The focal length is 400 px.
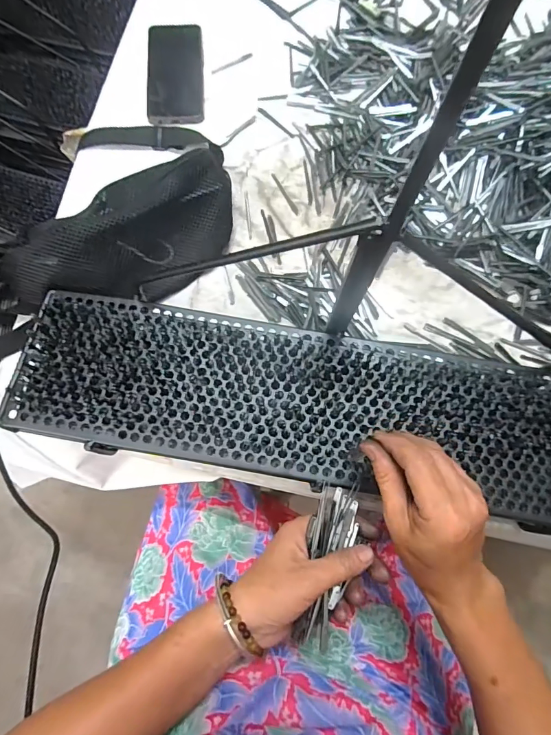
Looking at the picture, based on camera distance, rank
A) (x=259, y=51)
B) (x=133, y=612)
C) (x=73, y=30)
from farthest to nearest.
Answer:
1. (x=73, y=30)
2. (x=259, y=51)
3. (x=133, y=612)

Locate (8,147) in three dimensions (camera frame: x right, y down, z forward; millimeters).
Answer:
(-565, -466, 855)

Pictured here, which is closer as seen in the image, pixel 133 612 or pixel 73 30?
pixel 133 612

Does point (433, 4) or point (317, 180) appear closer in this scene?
point (317, 180)

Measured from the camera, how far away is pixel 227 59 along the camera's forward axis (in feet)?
1.902

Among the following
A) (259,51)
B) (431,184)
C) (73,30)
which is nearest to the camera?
(431,184)

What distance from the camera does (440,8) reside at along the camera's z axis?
23.77 inches

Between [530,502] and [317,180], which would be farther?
[317,180]

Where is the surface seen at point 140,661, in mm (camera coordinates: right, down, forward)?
(-96, 210, 288)

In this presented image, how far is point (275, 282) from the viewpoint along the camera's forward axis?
476 millimetres

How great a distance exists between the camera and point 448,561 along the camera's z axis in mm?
267

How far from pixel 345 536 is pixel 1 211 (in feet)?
2.930

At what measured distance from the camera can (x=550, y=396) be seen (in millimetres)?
384

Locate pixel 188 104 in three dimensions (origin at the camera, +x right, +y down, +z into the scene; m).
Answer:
(-0.119, -0.359, 0.552)

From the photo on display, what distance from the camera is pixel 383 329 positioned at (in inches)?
18.54

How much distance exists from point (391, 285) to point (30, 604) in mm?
1062

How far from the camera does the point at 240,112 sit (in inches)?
21.84

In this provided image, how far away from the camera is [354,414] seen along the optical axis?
37.4 centimetres

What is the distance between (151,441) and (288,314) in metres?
0.209

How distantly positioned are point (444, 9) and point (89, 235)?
62.4 centimetres

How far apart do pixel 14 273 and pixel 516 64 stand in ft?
2.182

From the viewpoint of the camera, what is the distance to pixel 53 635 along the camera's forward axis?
90.4 centimetres

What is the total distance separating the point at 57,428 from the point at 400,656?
0.403 m
